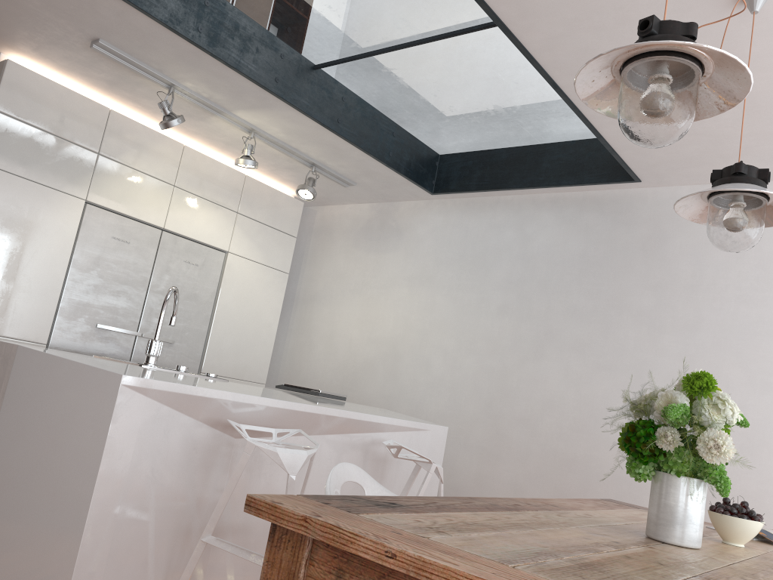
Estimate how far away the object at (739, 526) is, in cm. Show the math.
Opposite edges: (708, 512), (763, 524)
Actual size ≈ 16.3 cm
Size in pixels = √((763 - 708)² + (524 - 512)²) = 56 px
Focal length ≈ 670 px
Distance = focal length · actual size / size in pixels = 670 · 16.3 / 56 = 195.0 cm
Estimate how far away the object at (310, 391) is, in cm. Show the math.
Opposite edges: (276, 385), (346, 398)
Actual size ≈ 42.8 cm
Size in pixels = √((346 - 276)² + (398 - 385)²) = 71 px
Distance = focal length · actual size / size in pixels = 670 · 42.8 / 71 = 403.9 cm
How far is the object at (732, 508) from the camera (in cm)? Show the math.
Opposite edges: (709, 505), (763, 517)
Actual size ≈ 15.6 cm
Size in pixels = √((763 - 709)² + (517 - 505)²) = 55 px
Distance = focal length · actual size / size in pixels = 670 · 15.6 / 55 = 190.0 cm
